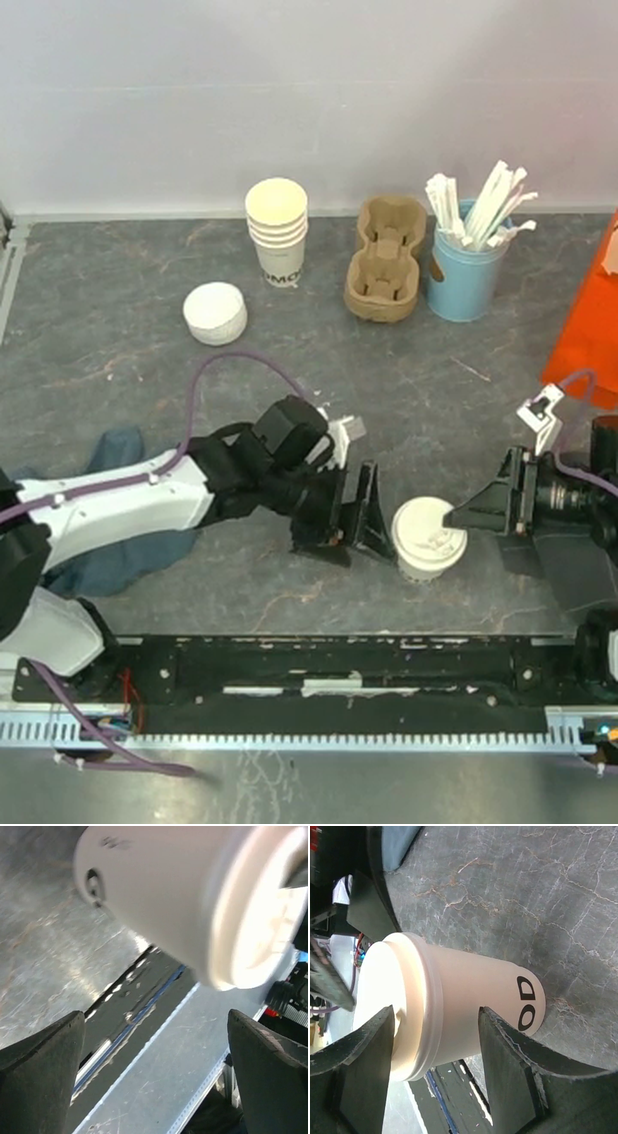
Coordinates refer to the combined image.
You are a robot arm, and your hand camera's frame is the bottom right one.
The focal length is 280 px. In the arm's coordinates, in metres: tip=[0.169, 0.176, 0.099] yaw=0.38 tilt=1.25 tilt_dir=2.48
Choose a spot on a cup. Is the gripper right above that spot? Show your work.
Cup: at (458, 993)
Spot straight below the gripper: (520, 1009)
Offset right in the picture ≈ 0.006 m, ignoring height (the point only appears left of the landing spot because of the viewpoint)
Offset up in the picture ≈ 0.010 m
Picture right, in the arm's axes = (cos(yaw), sin(yaw)) = (cos(0.38), sin(0.38)) = (0.929, 0.371)
Picture up, in the arm's axes = (-sin(yaw), cos(yaw)) = (-0.371, 0.929)
Move = offset right × picture right + offset up × picture up = 0.006 × (0.929, 0.371) + 0.010 × (-0.371, 0.929) = (0.002, 0.012) m
Target = tip + move = (0.169, 0.176) + (0.002, 0.012) = (0.171, 0.188) m
Length of the move = √(0.002² + 0.012²) = 0.012 m
Lined up (within 0.02 m)? 0.012 < 0.02, so yes
